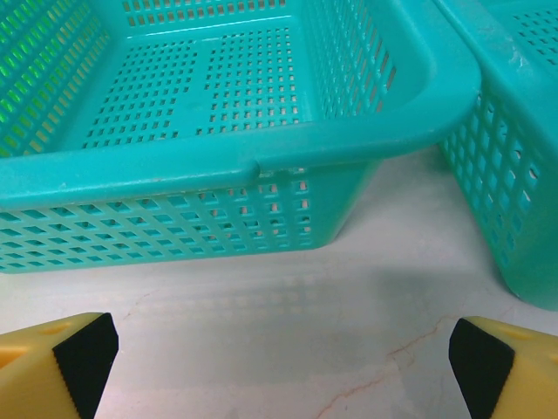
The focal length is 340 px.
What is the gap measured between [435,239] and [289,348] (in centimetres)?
9.2

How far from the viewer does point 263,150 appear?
3.22 inches

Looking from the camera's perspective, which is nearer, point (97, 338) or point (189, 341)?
point (97, 338)

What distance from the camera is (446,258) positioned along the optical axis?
169mm

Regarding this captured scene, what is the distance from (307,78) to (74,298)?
0.727 ft

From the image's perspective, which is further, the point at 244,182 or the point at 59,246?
the point at 59,246

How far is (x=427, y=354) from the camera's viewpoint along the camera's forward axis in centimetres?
14.4

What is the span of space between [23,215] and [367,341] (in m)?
0.144

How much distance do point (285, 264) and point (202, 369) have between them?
0.063m

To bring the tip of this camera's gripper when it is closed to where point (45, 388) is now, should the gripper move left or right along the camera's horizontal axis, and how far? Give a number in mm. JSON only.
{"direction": "left", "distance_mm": 49}

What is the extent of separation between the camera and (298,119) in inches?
9.74

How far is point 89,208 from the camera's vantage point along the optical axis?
0.118 meters

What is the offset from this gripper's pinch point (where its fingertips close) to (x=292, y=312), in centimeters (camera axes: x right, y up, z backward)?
(0.6, -1.5, -6.9)

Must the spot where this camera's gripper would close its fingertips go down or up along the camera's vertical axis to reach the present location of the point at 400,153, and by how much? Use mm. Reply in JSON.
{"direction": "up", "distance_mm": 47}

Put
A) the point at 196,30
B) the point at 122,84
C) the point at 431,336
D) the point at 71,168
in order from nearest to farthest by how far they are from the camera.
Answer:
1. the point at 71,168
2. the point at 431,336
3. the point at 122,84
4. the point at 196,30

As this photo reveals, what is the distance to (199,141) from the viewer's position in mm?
84

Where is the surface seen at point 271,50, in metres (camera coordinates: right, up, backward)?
(-0.005, 0.145, -0.312)

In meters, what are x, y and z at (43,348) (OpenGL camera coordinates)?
(-0.049, -0.029, -0.071)

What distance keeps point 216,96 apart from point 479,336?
0.255m

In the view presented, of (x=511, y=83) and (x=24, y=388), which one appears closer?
(x=24, y=388)

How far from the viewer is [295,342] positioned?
154 millimetres

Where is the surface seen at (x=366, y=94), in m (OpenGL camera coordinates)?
(0.038, 0.049, -0.147)

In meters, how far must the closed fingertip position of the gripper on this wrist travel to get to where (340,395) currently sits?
0.066

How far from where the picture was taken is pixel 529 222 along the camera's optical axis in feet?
0.380

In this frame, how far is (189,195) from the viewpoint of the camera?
0.371 ft

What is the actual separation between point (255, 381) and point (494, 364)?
0.099 metres

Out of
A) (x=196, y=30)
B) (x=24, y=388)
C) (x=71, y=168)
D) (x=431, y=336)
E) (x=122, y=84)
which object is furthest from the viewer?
(x=196, y=30)
